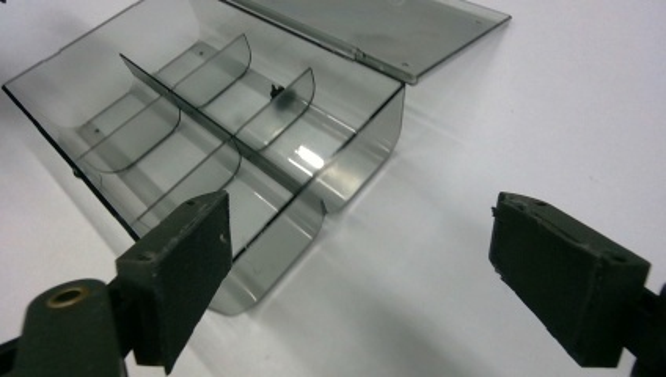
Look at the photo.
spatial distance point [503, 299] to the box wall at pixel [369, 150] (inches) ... 3.4
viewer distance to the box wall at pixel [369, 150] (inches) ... 6.2
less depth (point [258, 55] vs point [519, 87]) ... point [519, 87]
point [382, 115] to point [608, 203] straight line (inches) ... 4.5
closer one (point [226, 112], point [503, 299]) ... point [503, 299]
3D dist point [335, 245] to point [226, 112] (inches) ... 4.5
